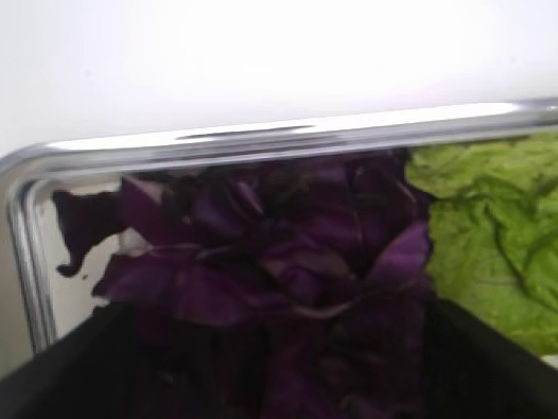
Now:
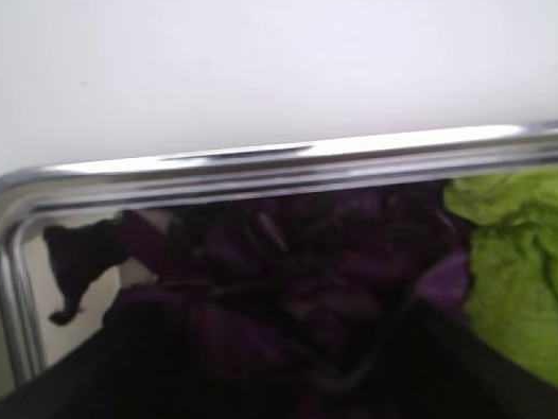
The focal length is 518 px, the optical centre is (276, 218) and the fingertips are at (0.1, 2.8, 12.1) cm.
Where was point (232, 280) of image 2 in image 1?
[216, 244]
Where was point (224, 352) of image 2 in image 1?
[209, 308]
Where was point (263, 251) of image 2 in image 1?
[244, 217]
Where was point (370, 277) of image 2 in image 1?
[340, 241]
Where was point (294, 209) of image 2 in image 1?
[270, 179]
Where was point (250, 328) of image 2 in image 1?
[231, 284]
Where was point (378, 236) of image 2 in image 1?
[345, 203]
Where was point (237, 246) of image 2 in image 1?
[220, 212]
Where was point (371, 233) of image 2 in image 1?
[339, 202]
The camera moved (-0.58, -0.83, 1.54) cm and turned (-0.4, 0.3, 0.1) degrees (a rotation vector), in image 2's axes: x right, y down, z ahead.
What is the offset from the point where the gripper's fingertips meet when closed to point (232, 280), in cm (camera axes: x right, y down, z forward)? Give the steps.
Same point in image 1: (216, 244)
Lens distortion: small
With the camera's turn undone = (216, 244) rotated by (0.4, -0.3, -0.1) degrees = (213, 240)
Disparity in y = 240 - 280 = -40 px
Pixels from centre = 240 - 218 = 22 px
Depth = (focal length × move down - pixels from centre × move ahead) / disparity = (518 × (-0.83) - 22 × 1.54) / (-40) = (-429.94 - 33.88) / (-40) = -463.82 / (-40) = 11.6 cm
Right of the camera = (x - centre x) × depth / focal length = (232 - 276) × 11.6 / 518 = -1.0 cm
Down from the camera = (y - centre y) × depth / focal length = (280 - 218) × 11.6 / 518 = 1.4 cm
Offset = (right, down, depth) - fingertips = (-1.0, 1.4, 11.6) - (0.1, 2.8, 12.1) = (-1.1, -1.4, -0.5) cm
Between the fingers? maybe
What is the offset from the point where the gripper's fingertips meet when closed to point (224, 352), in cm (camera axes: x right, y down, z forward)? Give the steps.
Same point in image 1: (209, 308)
Lens distortion: small
With the camera's turn undone = (209, 308) rotated by (0.4, -0.3, -0.1) degrees = (206, 304)
Disparity in y = 304 - 352 = -48 px
Pixels from centre = 304 - 218 = 86 px
Depth = (focal length × move down - pixels from centre × move ahead) / disparity = (518 × (-0.83) - 86 × 1.54) / (-48) = (-429.94 - 132.44) / (-48) = -562.38 / (-48) = 11.7 cm
Right of the camera = (x - centre x) × depth / focal length = (224 - 276) × 11.7 / 518 = -1.2 cm
Down from the camera = (y - centre y) × depth / focal length = (352 - 218) × 11.7 / 518 = 3.0 cm
Offset = (right, down, depth) - fingertips = (-1.2, 3.0, 11.7) - (0.1, 2.8, 12.1) = (-1.3, 0.2, -0.4) cm
Between the fingers? yes
